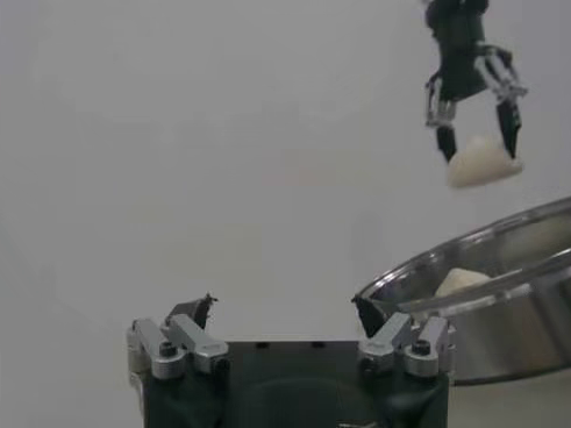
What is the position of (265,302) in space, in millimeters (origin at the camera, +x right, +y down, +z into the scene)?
(-36, 157, 675)

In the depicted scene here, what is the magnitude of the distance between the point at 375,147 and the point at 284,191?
0.195 meters

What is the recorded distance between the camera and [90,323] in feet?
2.017

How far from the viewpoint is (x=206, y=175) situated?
673 mm

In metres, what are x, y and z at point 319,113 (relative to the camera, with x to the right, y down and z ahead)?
(0.062, -0.188, 0.722)

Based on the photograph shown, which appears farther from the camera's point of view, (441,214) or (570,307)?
(441,214)

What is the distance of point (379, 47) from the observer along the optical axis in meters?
0.755

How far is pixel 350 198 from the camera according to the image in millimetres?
716

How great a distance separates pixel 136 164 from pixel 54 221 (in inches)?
6.46

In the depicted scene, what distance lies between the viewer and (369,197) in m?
0.722

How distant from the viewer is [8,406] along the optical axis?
0.580 m

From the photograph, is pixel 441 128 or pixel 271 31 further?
pixel 271 31

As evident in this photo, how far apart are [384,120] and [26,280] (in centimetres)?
69.1

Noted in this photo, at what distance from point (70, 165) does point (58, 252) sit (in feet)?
0.480

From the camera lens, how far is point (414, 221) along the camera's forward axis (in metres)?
0.730

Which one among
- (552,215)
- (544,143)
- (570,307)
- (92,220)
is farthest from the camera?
(544,143)

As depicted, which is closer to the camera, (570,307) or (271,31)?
(570,307)

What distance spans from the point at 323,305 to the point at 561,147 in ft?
1.904

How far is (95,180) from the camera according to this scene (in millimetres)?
629

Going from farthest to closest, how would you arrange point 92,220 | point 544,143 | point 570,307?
point 544,143
point 92,220
point 570,307

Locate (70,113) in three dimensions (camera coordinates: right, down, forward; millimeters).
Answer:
(-361, -168, 619)

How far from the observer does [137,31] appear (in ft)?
2.142

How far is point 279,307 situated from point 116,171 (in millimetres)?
368
